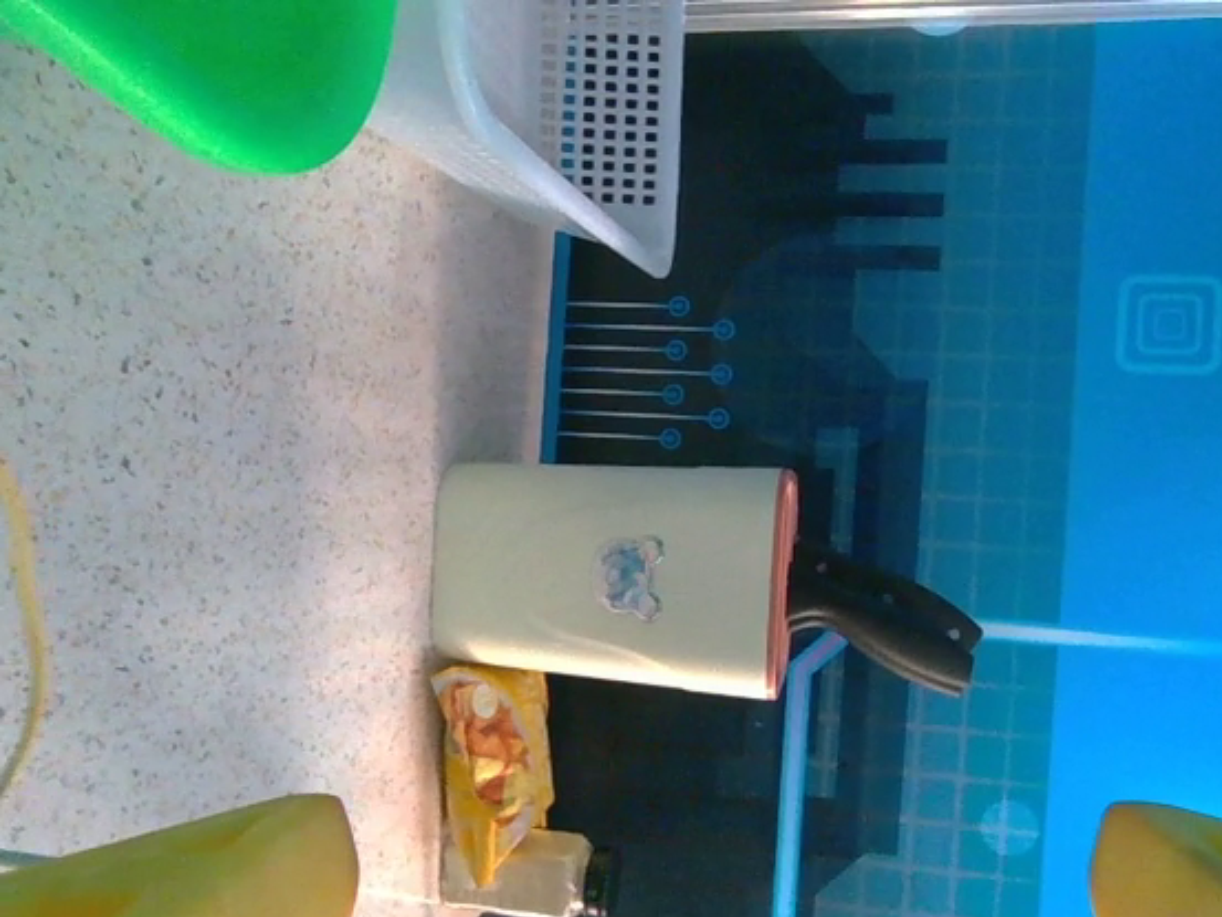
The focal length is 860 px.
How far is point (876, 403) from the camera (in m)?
0.690
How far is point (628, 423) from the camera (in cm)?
72.1
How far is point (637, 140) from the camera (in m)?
0.580
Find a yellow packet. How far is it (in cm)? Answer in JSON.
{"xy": [498, 752], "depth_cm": 50.8}
